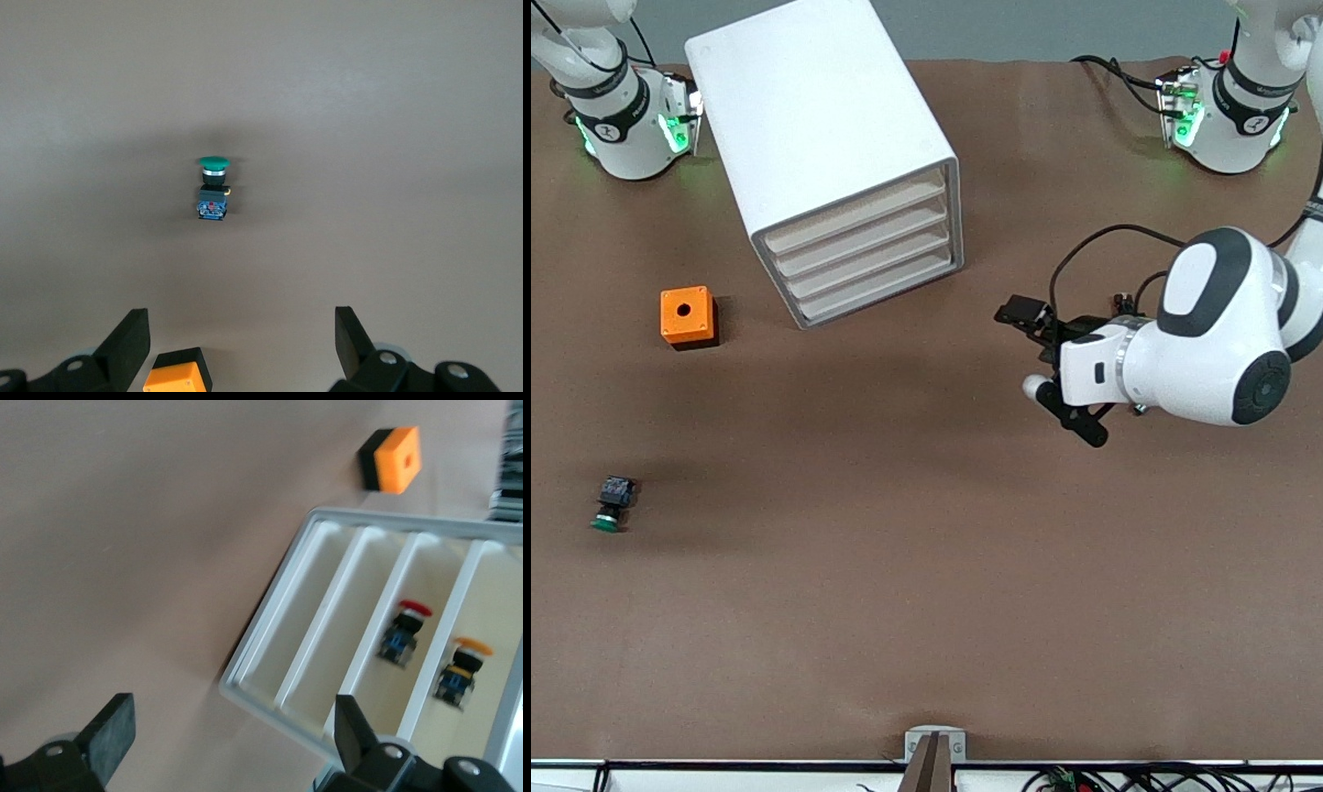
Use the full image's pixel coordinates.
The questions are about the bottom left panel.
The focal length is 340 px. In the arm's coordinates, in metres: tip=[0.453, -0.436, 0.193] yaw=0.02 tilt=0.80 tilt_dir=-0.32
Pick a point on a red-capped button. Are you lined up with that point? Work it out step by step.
Red-capped button: pixel (405, 629)
Where the gripper would land if lowered straight down: (85, 604)
Gap right in the picture ≈ 0.292 m
Gap up in the picture ≈ -0.072 m
Picture right, in the arm's axes = (cos(yaw), sin(yaw)) = (cos(0.02), sin(0.02)) = (1.000, 0.020)
Picture up, in the arm's axes = (-sin(yaw), cos(yaw)) = (-0.020, 1.000)
Move = gap right × picture right + gap up × picture up = 0.292 × (1.000, 0.020) + (-0.072) × (-0.020, 1.000) = (0.293, -0.066) m
Goal = tip + move = (0.453, -0.436) + (0.293, -0.066) = (0.746, -0.502) m
Distance to move = √(0.293² + (-0.066)²) = 0.300 m
Lined up (within 0.02 m)? 0.300 ≥ 0.02, so no
